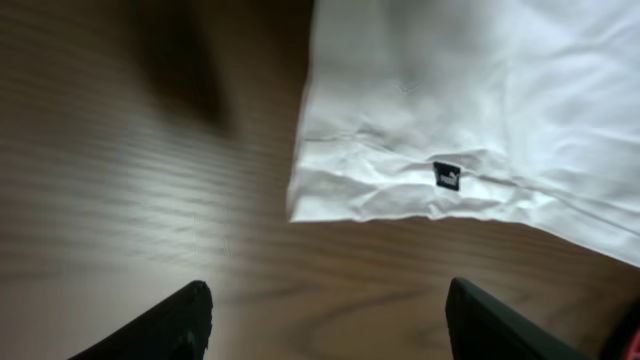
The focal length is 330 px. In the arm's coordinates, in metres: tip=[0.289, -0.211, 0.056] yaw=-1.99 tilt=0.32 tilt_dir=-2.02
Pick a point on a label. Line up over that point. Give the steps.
Label: at (446, 175)
Going straight down, the gripper lands at: (277, 194)
Error right in the image ~ 0.088 m
Error up in the image ~ 0.000 m
Image right, in the arm's axes = (cos(yaw), sin(yaw)) = (cos(-1.99), sin(-1.99)) = (-0.407, -0.913)
Image up, in the arm's axes = (-sin(yaw), cos(yaw)) = (0.913, -0.407)
Move = error right * image right + error up * image up = 0.088 * (-0.407, -0.913) + 0.000 * (0.913, -0.407) = (-0.036, -0.080) m
Target = tip + move = (0.289, -0.211) + (-0.036, -0.080) = (0.253, -0.291) m
Length of the move = sqrt((-0.036)**2 + (-0.080)**2) = 0.088 m
Already lined up (within 0.02 m)? 0.088 >= 0.02, so no
